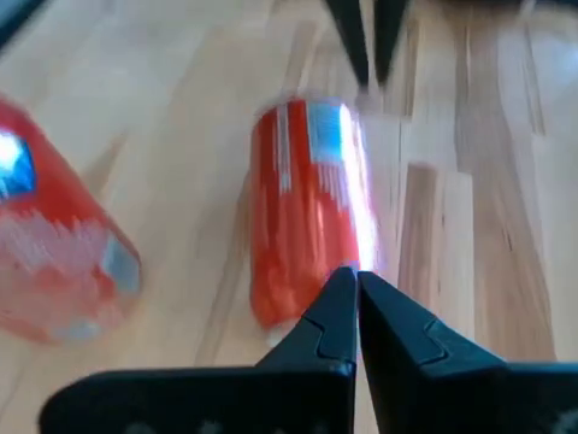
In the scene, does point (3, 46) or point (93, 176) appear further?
point (3, 46)

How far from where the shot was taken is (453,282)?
21.6 cm

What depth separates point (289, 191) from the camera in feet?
0.56

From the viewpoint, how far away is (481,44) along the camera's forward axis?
0.32 m

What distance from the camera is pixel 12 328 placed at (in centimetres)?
17.3

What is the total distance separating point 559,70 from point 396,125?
161 mm

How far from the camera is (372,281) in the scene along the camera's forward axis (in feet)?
0.30

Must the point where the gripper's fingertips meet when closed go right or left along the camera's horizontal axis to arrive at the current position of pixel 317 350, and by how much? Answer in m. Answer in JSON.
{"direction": "left", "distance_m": 0.017}

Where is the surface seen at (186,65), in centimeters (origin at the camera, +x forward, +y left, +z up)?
(31.0, 7.9, 11.7)

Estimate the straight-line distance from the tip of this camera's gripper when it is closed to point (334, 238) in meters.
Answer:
0.05

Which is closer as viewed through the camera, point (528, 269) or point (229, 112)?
point (528, 269)

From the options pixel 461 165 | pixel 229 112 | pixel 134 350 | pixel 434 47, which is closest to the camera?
pixel 134 350

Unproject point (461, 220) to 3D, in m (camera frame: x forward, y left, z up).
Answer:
(0.236, -0.109, -0.002)

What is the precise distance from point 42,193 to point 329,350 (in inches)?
4.67

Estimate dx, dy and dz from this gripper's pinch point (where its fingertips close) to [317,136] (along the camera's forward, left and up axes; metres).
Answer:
(0.077, 0.007, 0.057)

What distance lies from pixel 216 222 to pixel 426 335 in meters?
0.19

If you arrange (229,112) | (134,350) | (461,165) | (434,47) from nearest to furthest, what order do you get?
(134,350) → (461,165) → (229,112) → (434,47)

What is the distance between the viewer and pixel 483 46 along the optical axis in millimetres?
320

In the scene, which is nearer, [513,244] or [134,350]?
[134,350]

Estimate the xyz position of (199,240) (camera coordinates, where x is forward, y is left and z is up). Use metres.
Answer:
(0.234, 0.052, -0.014)

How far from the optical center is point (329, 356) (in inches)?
2.35

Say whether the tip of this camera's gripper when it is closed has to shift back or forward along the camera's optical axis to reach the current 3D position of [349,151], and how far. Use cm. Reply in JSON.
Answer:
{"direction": "forward", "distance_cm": 8.1}

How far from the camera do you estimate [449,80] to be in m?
0.30

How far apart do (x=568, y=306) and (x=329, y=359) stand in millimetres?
214

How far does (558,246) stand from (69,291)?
0.857 feet

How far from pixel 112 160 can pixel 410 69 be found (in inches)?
9.08

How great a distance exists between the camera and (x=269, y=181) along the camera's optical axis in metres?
0.18
